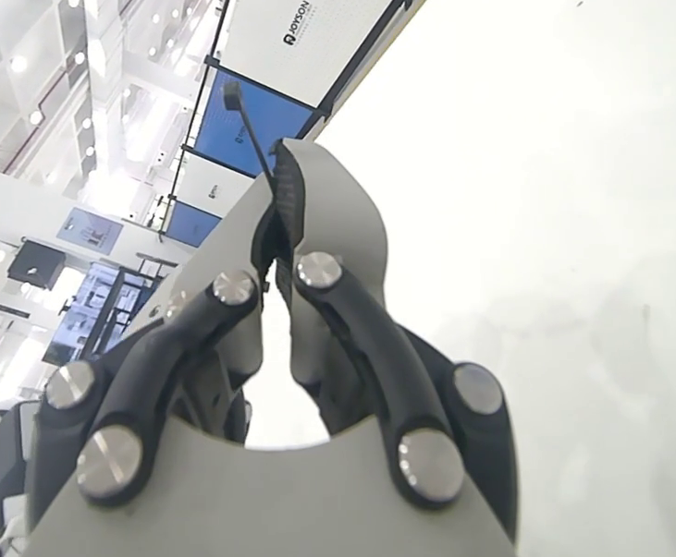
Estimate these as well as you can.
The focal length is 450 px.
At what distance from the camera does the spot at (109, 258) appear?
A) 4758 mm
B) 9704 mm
A) 4758 mm
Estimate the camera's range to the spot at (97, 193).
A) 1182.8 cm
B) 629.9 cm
B) 629.9 cm
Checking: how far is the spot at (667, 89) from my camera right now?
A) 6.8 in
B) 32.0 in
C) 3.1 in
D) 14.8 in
A) 6.8 in
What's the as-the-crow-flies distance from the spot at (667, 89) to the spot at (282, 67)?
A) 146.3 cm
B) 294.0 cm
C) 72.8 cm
B) 294.0 cm
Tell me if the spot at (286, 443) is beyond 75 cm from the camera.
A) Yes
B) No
B) No
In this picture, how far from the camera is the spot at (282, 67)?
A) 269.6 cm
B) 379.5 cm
A) 269.6 cm
